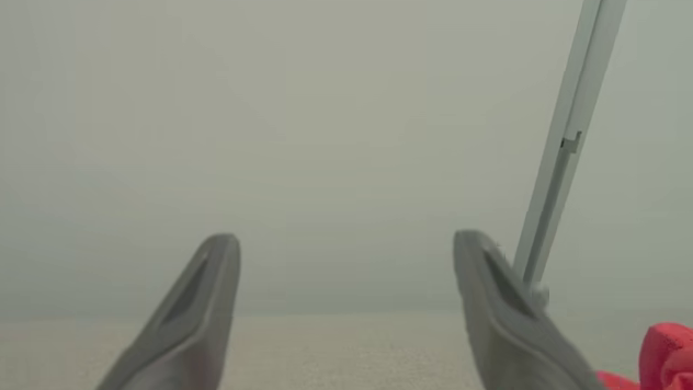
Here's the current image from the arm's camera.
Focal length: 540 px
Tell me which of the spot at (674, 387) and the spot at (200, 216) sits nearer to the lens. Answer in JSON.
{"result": "spot at (674, 387)"}
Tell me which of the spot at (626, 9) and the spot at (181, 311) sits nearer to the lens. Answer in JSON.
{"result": "spot at (181, 311)"}
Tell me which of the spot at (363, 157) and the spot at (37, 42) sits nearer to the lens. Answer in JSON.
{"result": "spot at (37, 42)"}
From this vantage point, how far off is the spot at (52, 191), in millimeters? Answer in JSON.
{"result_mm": 615}
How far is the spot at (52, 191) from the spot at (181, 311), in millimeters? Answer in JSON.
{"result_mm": 613}
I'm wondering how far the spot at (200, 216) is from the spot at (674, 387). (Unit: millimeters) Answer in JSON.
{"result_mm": 543}
